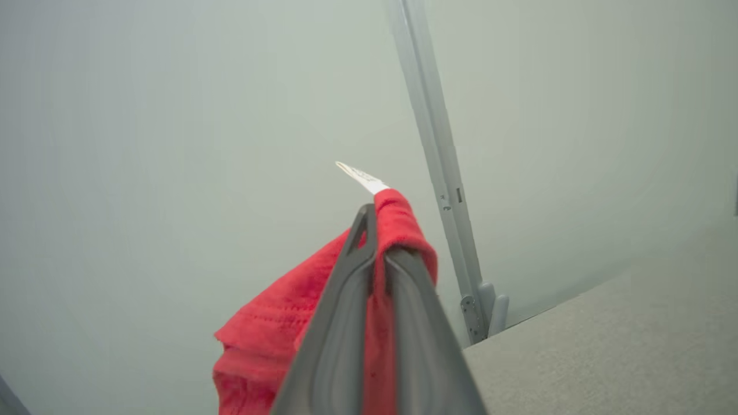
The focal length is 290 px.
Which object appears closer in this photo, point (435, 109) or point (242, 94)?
point (242, 94)

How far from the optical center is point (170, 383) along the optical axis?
1.926 ft

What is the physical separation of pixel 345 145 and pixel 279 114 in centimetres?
12.7

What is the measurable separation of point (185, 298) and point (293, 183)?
0.311 meters

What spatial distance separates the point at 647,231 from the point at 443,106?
643 mm

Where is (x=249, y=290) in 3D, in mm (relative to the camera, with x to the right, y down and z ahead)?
(-236, 165, 566)

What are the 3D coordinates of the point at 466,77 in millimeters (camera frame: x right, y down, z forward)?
(191, -253, 539)

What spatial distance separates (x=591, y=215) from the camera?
26.01 inches

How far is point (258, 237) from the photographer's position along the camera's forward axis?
0.540m

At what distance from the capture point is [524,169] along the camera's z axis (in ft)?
1.984

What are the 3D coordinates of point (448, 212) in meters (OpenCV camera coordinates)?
(0.168, 0.010, 0.596)

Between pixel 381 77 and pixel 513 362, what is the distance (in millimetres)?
488

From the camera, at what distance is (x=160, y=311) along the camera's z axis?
545 millimetres

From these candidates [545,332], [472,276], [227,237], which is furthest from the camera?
[472,276]

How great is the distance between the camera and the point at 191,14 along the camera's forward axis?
1.362 feet

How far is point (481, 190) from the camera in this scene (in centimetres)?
60.0

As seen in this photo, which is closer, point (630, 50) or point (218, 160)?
point (218, 160)

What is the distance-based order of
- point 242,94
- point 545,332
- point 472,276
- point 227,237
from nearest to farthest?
point 545,332
point 242,94
point 227,237
point 472,276

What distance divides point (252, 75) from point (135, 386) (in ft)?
2.204

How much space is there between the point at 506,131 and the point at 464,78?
0.143m

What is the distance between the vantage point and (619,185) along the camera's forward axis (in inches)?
25.55

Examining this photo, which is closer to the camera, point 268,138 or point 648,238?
point 268,138

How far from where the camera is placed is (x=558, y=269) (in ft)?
2.257
